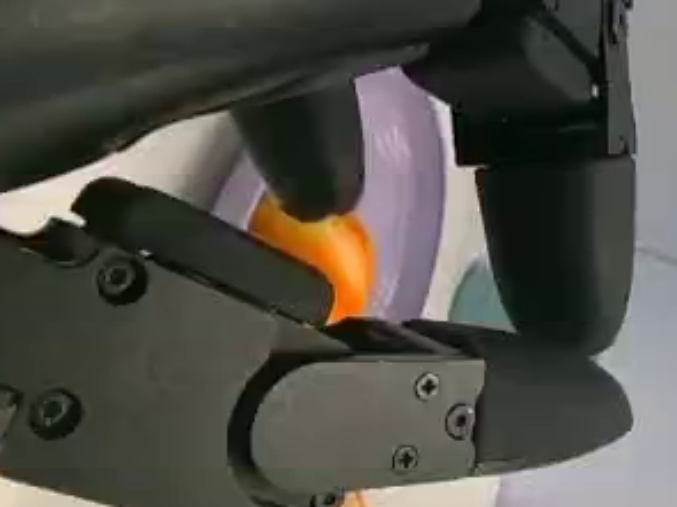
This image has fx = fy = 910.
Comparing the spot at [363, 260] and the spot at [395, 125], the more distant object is the spot at [395, 125].
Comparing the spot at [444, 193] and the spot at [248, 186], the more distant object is the spot at [444, 193].
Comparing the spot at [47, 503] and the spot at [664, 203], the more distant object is the spot at [664, 203].
